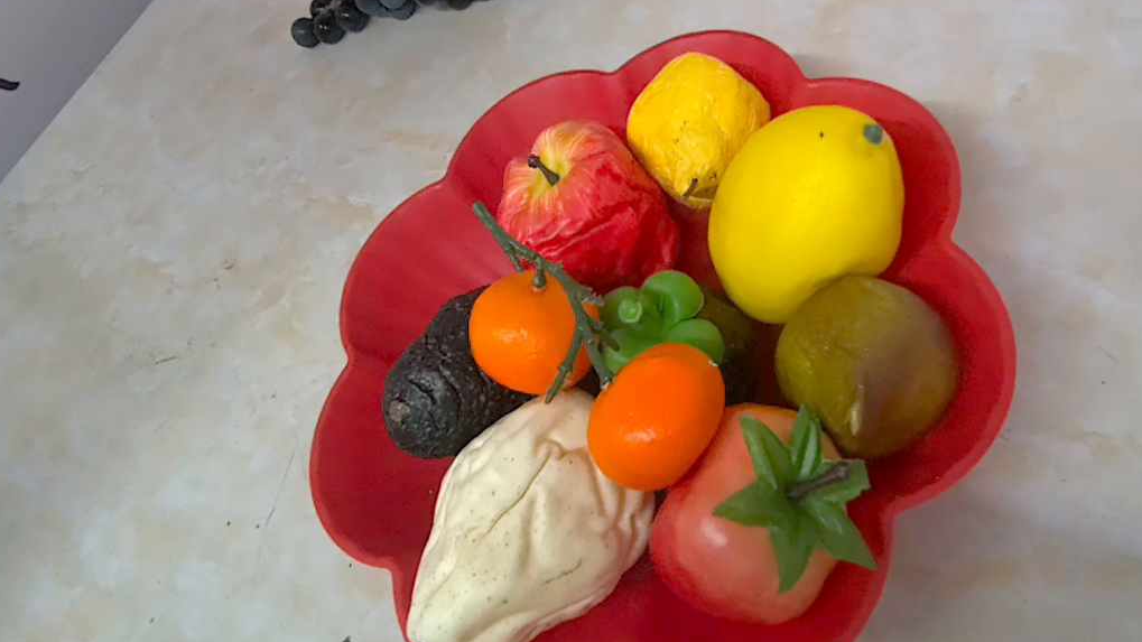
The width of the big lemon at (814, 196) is three inches.
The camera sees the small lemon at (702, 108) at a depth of eleven inches.
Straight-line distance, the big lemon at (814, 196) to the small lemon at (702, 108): three inches.
